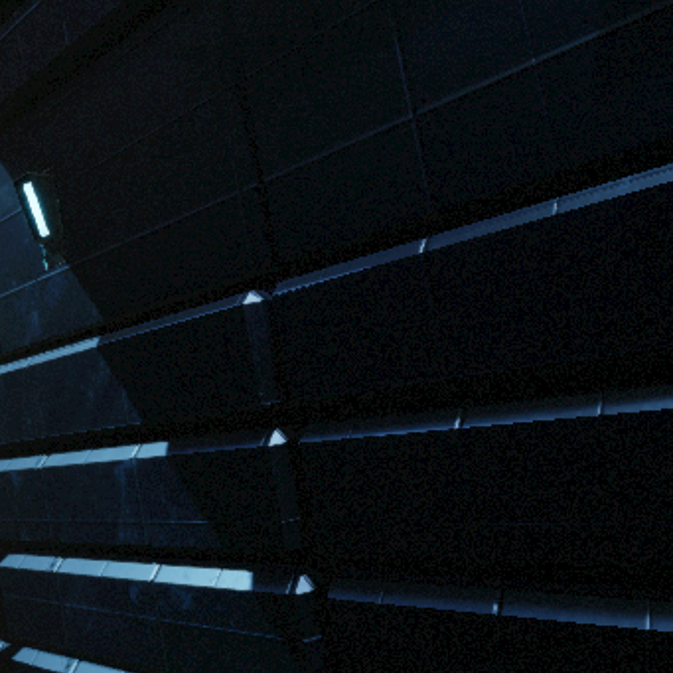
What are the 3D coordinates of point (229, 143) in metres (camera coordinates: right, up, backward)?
(-0.75, 1.40, -4.49)

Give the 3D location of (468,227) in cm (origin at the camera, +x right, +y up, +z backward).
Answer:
(70, 57, -321)

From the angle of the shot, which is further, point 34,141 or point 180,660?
point 34,141

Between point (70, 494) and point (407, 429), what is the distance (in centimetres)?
372

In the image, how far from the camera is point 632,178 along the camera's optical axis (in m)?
2.67

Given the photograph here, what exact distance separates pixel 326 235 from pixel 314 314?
535 mm

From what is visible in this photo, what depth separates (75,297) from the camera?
5980 millimetres

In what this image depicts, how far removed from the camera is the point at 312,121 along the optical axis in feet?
13.1

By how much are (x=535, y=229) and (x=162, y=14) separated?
3.59 meters

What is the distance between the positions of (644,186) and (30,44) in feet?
17.9

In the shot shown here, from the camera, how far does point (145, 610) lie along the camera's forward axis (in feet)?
17.5

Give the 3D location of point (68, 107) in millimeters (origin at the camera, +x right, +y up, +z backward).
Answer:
(-2415, 2100, -5781)

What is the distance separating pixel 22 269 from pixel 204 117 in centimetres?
304

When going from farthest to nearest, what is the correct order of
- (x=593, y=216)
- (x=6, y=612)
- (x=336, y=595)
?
(x=6, y=612) → (x=336, y=595) → (x=593, y=216)

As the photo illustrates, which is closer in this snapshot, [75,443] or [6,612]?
[75,443]

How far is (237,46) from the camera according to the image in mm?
4471

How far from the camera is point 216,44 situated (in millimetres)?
4479

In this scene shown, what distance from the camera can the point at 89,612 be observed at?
19.3 feet

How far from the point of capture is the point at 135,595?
5.40 metres

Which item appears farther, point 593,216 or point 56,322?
point 56,322

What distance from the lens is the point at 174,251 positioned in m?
5.01

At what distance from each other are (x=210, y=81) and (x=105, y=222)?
1701 millimetres

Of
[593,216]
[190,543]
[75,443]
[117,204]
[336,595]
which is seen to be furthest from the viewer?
[75,443]
